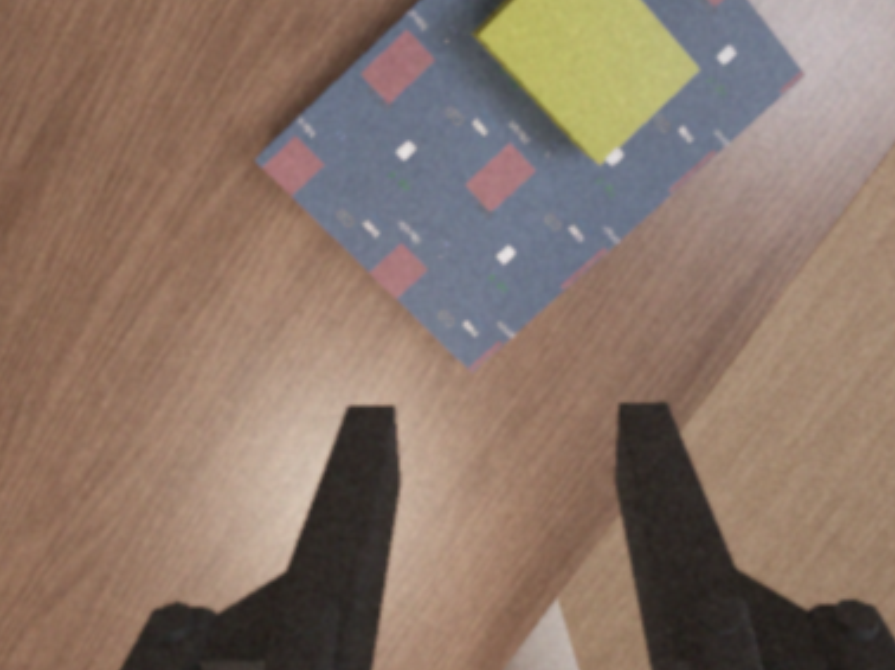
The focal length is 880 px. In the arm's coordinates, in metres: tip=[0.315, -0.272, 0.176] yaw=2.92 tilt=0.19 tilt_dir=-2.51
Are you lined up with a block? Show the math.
Block: pixel (586, 48)
Going straight down, the gripper lands at: (431, 182)
Error right in the picture: about 0.059 m
Error up in the picture: about 0.054 m
Picture right, in the arm's axes = (cos(yaw), sin(yaw)) = (cos(2.92), sin(2.92)) = (-0.976, 0.220)
Picture up, in the arm's axes = (-sin(yaw), cos(yaw)) = (-0.220, -0.976)
Move = error right * picture right + error up * picture up = 0.059 * (-0.976, 0.220) + 0.054 * (-0.220, -0.976) = (-0.069, -0.040) m
New position = tip + move = (0.315, -0.272) + (-0.069, -0.040) = (0.246, -0.312) m
Length of the move = sqrt((-0.069)^2 + (-0.040)^2) = 0.080 m
Lined up (within 0.02 m)? 0.080 >= 0.02, so no
